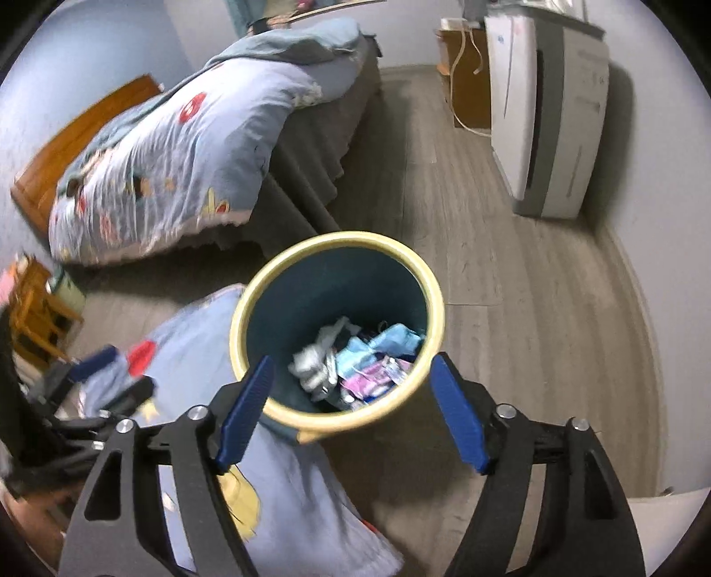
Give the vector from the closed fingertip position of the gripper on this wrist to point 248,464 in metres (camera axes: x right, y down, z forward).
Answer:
(-0.119, 0.160, 0.119)

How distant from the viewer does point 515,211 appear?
26.74 inches

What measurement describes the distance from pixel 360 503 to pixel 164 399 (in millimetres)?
377

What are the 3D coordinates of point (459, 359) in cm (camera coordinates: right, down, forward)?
(21.3, 13.6, 49.9)

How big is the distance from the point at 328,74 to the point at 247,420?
2.582 ft

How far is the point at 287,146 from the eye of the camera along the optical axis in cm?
46.3

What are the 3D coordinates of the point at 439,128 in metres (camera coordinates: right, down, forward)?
(0.412, -0.765, 1.078)

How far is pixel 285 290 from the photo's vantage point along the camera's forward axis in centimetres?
39.6

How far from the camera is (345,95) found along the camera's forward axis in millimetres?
782

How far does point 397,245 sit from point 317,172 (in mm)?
346

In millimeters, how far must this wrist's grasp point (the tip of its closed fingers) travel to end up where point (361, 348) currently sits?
325

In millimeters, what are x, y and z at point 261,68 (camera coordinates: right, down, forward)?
(-169, -417, 364)

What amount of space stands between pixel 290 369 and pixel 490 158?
39.43 inches

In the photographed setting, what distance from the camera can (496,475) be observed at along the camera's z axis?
0.161 feet

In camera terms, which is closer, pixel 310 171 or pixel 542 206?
pixel 310 171

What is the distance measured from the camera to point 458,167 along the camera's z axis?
2.833ft

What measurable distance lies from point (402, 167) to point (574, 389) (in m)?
0.891

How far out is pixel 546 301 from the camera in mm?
512

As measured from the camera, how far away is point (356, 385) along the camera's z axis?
15.33 inches

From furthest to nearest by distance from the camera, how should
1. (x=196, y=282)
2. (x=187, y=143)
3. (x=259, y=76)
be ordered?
(x=196, y=282) > (x=187, y=143) > (x=259, y=76)

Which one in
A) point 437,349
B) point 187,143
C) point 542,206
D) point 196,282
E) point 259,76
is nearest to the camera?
point 437,349

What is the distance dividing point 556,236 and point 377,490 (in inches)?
30.07

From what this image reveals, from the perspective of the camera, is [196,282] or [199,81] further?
[196,282]

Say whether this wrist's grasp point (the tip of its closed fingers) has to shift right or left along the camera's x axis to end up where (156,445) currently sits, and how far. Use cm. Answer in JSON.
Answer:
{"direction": "left", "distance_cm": 6.4}

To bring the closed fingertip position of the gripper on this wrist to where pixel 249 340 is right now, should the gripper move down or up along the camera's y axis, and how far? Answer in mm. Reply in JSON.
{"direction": "down", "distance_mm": 29}

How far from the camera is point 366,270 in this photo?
398 mm

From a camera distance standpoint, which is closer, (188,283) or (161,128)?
(161,128)
